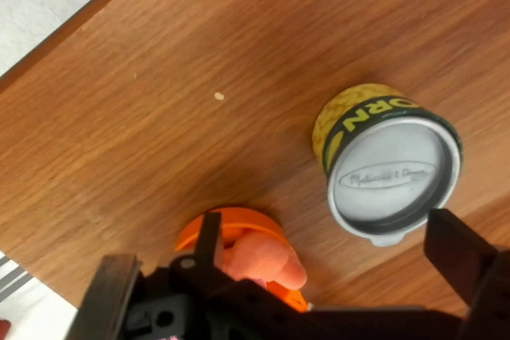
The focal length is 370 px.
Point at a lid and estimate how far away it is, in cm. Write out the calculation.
Pixel: (393, 177)
Endpoints: (342, 225), (444, 128)
Span in pixels = sqrt((444 - 342)^2 + (225 - 128)^2) = 141 px
True span ≈ 6.5 cm
Depth = focal length * true span / span in pixels = 370 * 6.5 / 141 = 17.1 cm
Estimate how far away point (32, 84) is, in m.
0.21
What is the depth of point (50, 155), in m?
0.23
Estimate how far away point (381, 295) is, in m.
0.30
